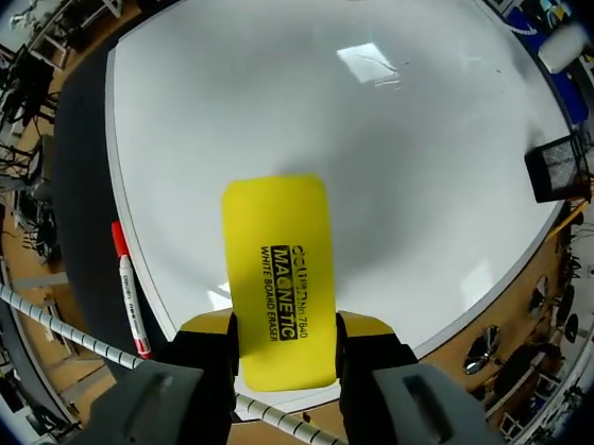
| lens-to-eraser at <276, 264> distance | 3.8 in |
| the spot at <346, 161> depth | 7.1 in |
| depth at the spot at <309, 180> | 4.0 in |
